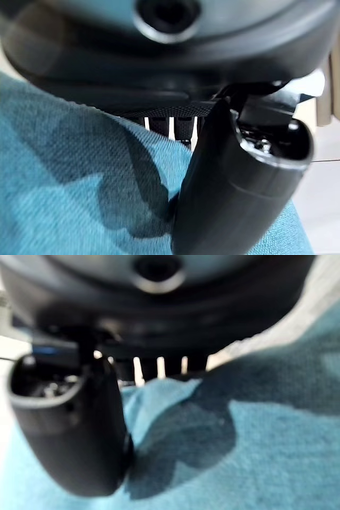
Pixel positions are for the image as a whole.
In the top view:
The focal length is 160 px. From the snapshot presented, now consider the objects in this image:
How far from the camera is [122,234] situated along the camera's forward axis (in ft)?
0.254

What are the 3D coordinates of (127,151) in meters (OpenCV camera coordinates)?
(-0.026, 0.009, 0.083)

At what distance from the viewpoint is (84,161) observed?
0.264ft

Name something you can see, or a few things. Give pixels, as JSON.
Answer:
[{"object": "teal cloth", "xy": [69, 175]}]

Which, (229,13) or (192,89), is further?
(192,89)

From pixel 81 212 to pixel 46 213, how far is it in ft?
0.043

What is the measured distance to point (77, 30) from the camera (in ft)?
0.136

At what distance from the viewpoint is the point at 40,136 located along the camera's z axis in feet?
0.260

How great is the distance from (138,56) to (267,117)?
0.056 meters

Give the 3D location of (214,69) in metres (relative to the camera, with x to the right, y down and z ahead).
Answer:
(0.012, -0.020, 0.050)

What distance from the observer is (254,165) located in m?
0.057

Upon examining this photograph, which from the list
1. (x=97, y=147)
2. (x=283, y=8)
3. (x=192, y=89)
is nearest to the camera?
(x=283, y=8)

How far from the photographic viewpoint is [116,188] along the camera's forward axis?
80mm

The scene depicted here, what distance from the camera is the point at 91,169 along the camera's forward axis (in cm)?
8.0

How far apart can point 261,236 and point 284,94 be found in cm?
6.8

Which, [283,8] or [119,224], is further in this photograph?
[119,224]

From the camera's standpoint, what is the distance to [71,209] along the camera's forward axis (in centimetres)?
7.2

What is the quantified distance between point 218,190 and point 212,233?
24 mm
